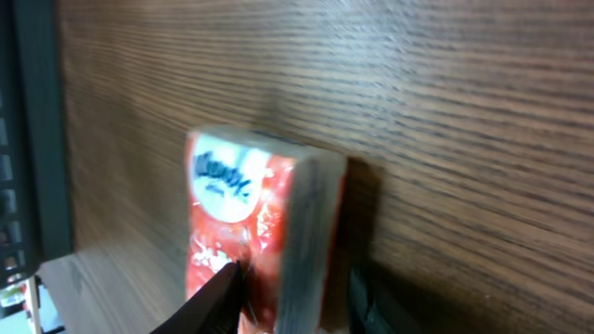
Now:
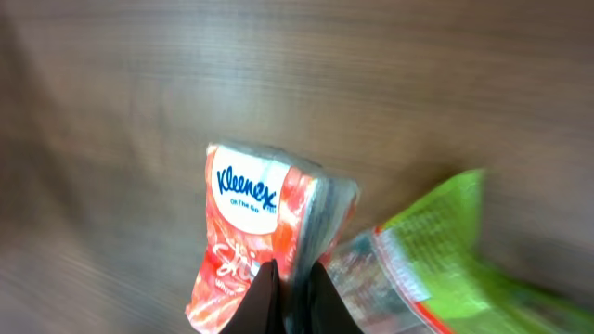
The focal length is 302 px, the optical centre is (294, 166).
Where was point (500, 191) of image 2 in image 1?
out of view
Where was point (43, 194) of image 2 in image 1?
[128, 190]
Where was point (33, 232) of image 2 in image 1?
[118, 245]
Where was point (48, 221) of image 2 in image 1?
[133, 236]
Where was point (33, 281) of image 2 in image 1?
[118, 313]
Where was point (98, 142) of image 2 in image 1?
[212, 97]
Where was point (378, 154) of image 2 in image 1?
out of view
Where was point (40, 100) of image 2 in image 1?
[130, 20]
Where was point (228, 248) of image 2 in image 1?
moved
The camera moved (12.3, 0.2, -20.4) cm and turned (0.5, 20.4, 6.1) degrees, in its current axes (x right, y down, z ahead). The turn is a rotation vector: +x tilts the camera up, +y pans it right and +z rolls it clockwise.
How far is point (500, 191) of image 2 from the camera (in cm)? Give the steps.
In image 1: out of view, so can't triangulate
Depth by eye: about 20.5 cm
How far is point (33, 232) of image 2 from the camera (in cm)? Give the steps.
In image 1: (118, 245)
Lens distortion: small
With the camera's turn undone = (118, 245) rotated by (-0.5, -20.4, -6.1) degrees = (-60, 308)
Parallax in x = -60 - 33 = -93 px
Pixels from centre = -60 - 294 = -354 px
Depth = (focal length * move right - pixels from centre * move ahead) / parallax = (302 * 12.3 - (-354) * (-20.4)) / (-93) = (3714.6 - 7221.6) / (-93) = -3507 / (-93) = 37.7 cm
